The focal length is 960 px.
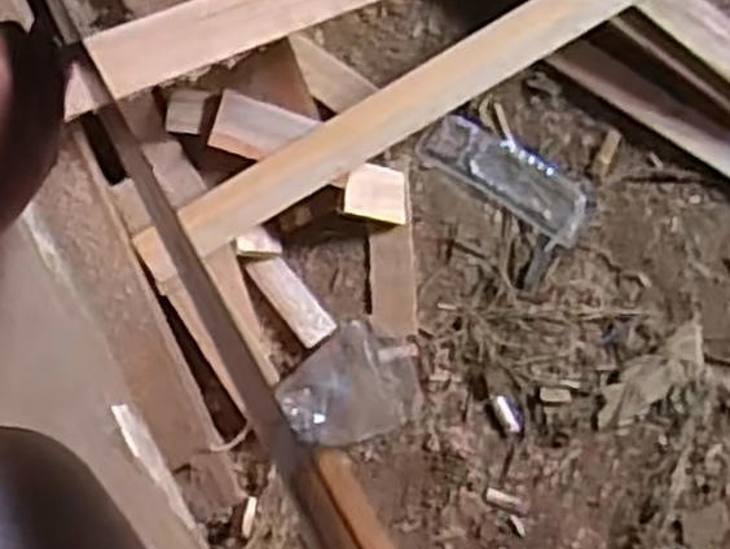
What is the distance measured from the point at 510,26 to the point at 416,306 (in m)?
0.203

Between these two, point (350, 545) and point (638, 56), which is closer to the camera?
point (350, 545)

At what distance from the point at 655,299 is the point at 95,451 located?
16.53 inches

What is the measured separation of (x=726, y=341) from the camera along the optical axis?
722 millimetres

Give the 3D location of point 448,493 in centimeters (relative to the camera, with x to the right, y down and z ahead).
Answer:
(5.8, 15.4, 68.0)

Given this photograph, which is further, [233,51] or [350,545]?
[233,51]

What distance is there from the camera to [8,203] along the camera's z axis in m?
0.446

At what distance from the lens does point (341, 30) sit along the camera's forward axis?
0.694 m

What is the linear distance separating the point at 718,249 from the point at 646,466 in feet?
0.551

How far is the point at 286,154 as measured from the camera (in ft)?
2.015

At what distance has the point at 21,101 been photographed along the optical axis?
1.459ft

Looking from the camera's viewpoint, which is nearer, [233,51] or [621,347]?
[233,51]

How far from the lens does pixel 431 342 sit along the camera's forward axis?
68.9cm

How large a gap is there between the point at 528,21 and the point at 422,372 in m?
0.253

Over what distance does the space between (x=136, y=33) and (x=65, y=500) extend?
245mm

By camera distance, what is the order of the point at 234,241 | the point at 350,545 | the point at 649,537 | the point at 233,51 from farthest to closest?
the point at 649,537 → the point at 234,241 → the point at 233,51 → the point at 350,545

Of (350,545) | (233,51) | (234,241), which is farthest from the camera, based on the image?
(234,241)

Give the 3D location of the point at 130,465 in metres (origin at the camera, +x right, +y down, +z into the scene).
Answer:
(-0.128, 0.104, 0.516)

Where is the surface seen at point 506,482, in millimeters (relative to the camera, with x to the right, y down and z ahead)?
(99, 147, 689)

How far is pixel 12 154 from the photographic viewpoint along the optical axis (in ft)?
1.447

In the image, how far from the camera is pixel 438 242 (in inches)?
27.46

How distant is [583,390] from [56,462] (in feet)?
1.368

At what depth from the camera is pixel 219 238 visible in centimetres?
61.0
